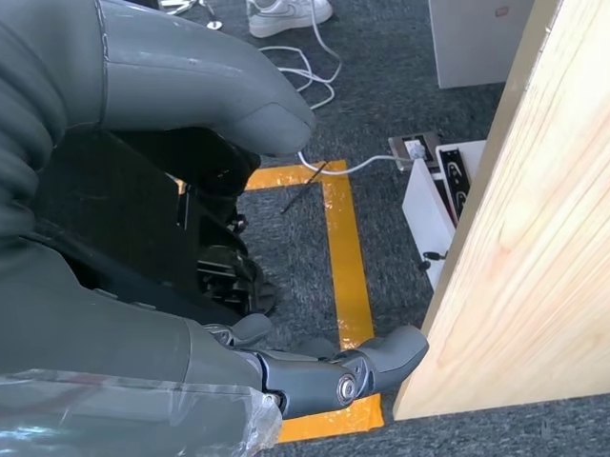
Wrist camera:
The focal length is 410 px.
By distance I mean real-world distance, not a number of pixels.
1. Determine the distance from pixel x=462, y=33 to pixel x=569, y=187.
roughly 859 mm
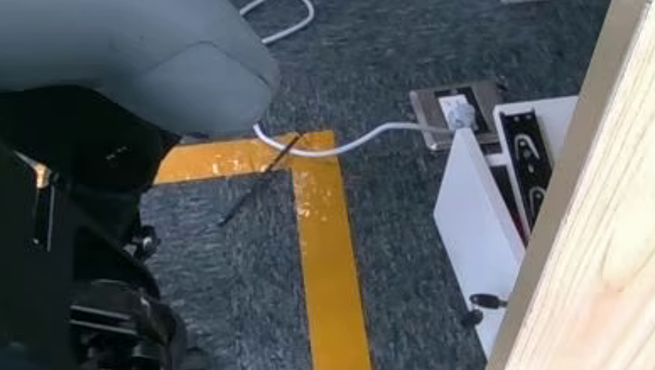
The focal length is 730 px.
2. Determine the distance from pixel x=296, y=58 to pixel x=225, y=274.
roughly 354 mm
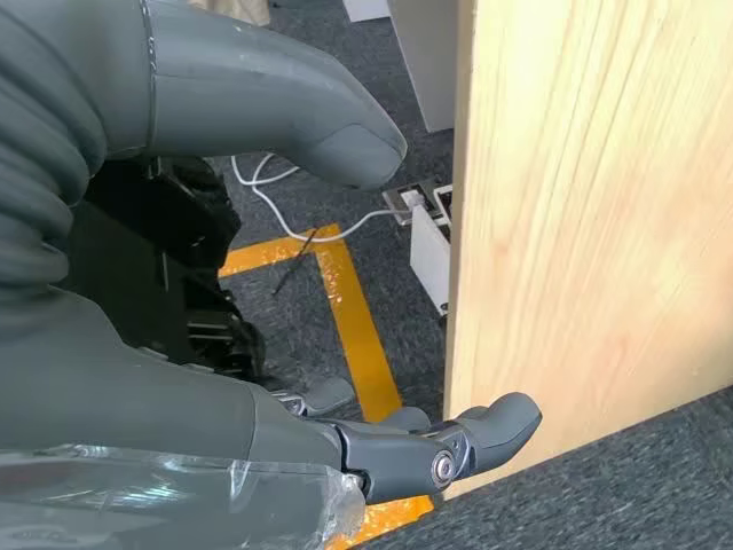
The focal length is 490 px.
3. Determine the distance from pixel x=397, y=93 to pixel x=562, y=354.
roughly 961 mm
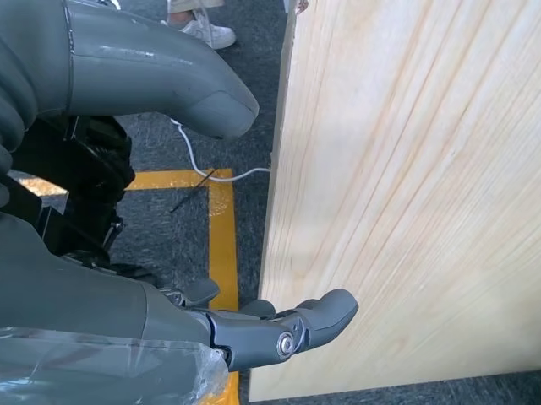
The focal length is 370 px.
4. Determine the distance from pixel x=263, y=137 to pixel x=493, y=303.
roughly 741 mm
